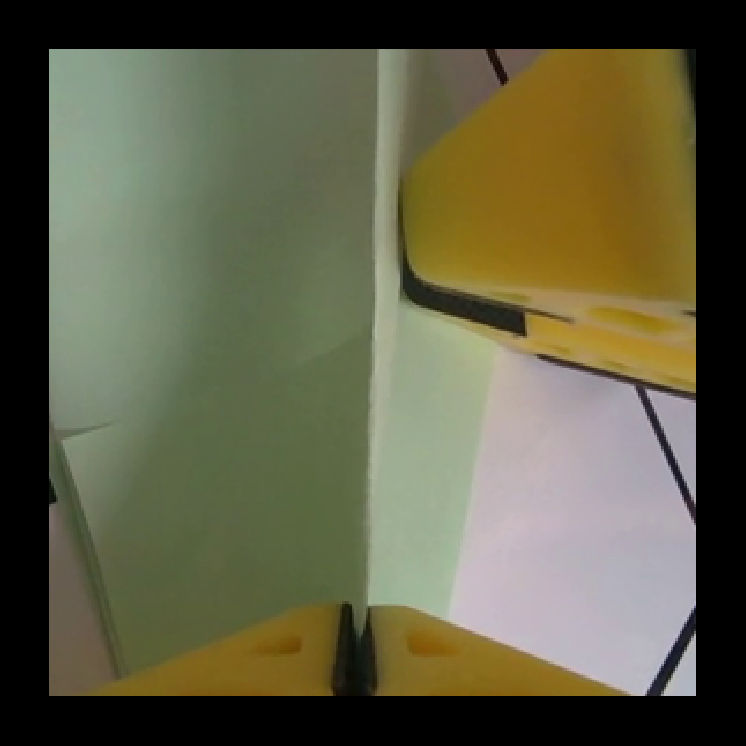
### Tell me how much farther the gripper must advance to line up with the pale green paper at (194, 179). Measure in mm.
48 millimetres.

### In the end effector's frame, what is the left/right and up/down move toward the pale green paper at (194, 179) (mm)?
25 millimetres to the left, then 45 millimetres up.

